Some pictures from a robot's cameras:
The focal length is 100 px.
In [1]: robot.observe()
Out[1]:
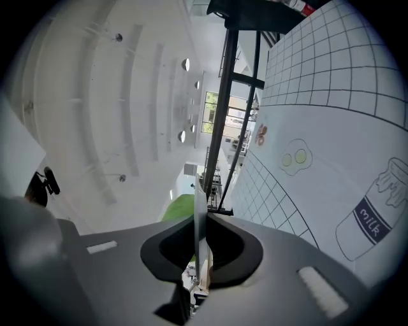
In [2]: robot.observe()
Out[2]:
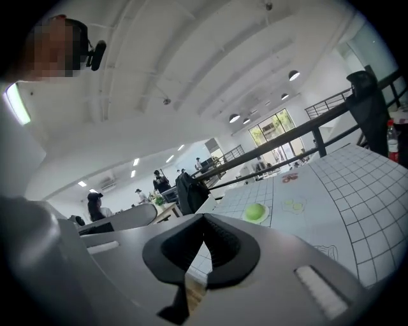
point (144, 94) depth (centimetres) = 195.7
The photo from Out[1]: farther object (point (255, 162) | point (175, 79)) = point (175, 79)
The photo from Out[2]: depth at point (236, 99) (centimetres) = 412.2
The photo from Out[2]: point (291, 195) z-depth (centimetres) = 42.1
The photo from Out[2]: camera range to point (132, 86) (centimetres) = 152.5
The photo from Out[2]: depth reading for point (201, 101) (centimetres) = 356.2
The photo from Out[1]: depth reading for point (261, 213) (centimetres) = 39.0
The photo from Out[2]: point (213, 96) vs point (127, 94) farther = point (213, 96)
